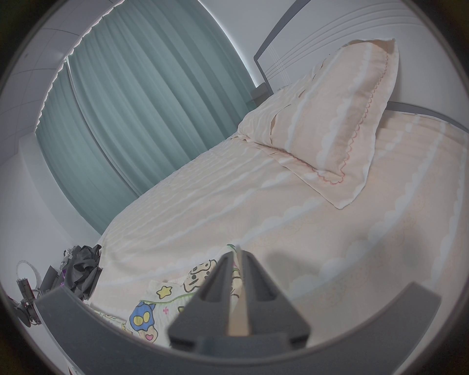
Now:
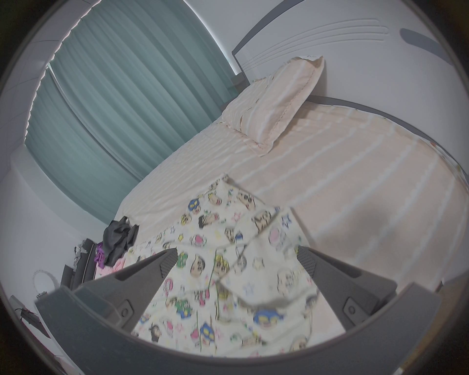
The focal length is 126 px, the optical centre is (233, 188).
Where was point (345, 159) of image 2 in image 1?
out of view
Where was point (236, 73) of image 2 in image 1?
[256, 85]
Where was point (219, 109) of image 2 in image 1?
[235, 126]
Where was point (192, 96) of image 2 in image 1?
[205, 108]
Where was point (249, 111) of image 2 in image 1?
[293, 105]
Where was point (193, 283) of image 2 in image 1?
out of view
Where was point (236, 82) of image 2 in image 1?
[256, 95]
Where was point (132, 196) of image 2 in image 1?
[121, 216]
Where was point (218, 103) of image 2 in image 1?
[234, 120]
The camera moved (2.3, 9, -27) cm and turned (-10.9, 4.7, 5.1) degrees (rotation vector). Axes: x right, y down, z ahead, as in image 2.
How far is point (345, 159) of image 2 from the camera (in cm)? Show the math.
Same point in image 1: out of view, so can't triangulate
Estimated depth: about 23.1 cm
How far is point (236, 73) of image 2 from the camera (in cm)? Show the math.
Same point in image 1: (256, 85)
Lens distortion: too large to triangulate
Estimated depth: about 105.1 cm
